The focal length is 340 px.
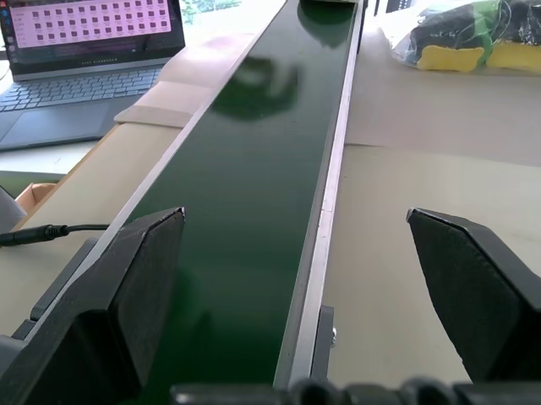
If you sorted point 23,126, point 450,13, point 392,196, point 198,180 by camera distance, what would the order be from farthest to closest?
point 23,126 → point 450,13 → point 392,196 → point 198,180

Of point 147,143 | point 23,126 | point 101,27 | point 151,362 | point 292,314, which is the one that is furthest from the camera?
point 101,27

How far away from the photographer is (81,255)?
12.9 centimetres

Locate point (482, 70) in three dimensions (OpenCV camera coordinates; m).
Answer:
(0.245, -0.155, 0.378)

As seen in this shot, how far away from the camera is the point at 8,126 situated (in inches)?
18.63

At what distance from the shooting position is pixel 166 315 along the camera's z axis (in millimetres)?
82

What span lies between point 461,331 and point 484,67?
408 millimetres

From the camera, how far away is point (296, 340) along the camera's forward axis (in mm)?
106

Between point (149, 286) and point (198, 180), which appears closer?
point (149, 286)

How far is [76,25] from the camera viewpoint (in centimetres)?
58.2

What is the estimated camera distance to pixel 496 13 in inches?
14.03

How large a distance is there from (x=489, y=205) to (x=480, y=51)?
233 millimetres

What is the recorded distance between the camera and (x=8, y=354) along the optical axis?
0.326 feet

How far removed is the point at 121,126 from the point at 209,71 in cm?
13.3

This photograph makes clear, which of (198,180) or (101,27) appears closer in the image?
(198,180)

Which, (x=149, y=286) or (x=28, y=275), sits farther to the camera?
(x=28, y=275)

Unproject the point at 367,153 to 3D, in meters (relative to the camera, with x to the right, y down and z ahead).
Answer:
(0.083, -0.044, 0.285)

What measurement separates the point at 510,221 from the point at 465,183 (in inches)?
1.68

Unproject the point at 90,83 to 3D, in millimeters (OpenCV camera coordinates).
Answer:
(-304, -203, 555)

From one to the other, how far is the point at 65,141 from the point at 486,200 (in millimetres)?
481

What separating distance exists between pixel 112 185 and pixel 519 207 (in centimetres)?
30.4

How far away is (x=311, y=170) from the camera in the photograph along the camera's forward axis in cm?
15.3

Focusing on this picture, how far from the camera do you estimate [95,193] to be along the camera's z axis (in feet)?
0.839
